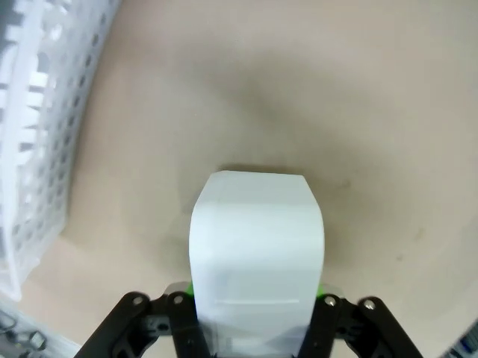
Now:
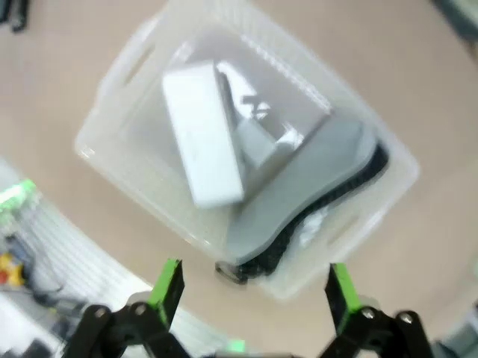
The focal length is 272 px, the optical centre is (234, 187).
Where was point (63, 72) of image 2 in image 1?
out of view
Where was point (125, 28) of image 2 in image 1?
out of view
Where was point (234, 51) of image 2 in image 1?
out of view
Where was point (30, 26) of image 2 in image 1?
out of view
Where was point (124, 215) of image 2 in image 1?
out of view
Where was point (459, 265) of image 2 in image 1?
[456, 189]
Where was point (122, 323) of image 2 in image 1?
on the gripper
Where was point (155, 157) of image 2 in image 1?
out of view
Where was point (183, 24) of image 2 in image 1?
out of view
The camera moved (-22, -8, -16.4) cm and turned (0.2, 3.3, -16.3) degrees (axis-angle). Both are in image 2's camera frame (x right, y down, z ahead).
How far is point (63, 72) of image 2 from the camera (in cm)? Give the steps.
Match in image 1: out of view, so can't triangulate
Depth ≈ 31.1 cm
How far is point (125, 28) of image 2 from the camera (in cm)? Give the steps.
Match in image 1: out of view, so can't triangulate
Depth ≈ 27.9 cm
